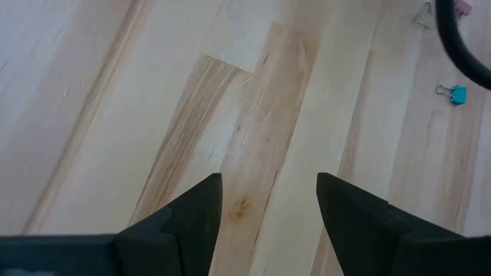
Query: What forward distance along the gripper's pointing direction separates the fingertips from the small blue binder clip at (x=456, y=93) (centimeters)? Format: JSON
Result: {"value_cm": 12.6}
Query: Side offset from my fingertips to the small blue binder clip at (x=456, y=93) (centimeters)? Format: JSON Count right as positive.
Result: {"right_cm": 17.6}
